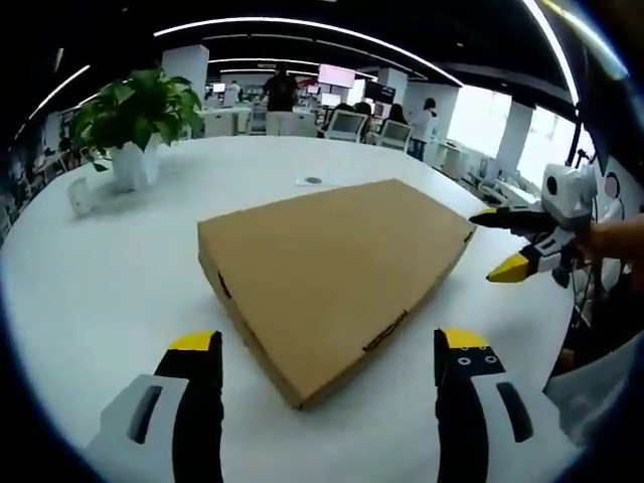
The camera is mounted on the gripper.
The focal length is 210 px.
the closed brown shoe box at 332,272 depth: 14cm
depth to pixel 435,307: 24cm
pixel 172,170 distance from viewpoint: 46cm
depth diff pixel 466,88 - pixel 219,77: -74cm
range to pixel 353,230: 18cm
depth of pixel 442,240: 20cm
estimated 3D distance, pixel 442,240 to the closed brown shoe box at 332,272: 13cm
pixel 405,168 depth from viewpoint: 78cm
